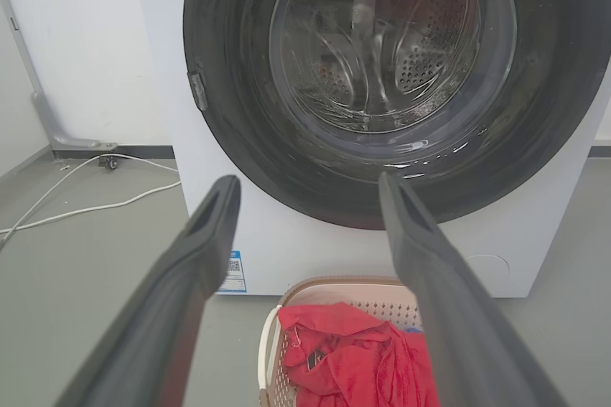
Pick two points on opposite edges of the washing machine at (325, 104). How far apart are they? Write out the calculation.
Actual span ≈ 59.6 cm
Endpoints: (161, 104), (605, 104)
Span in pixels = 605 − 161 = 444 px
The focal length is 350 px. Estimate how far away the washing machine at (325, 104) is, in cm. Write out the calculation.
Distance = focal length × actual span ÷ span in pixels = 350 × 59.6 ÷ 444 = 47.0 cm
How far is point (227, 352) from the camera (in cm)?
59.9
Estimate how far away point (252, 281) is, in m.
0.65
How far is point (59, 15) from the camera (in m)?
0.96
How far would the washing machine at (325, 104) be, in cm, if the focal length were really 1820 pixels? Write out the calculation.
Distance = focal length × actual span ÷ span in pixels = 1820 × 59.6 ÷ 444 = 244.3 cm
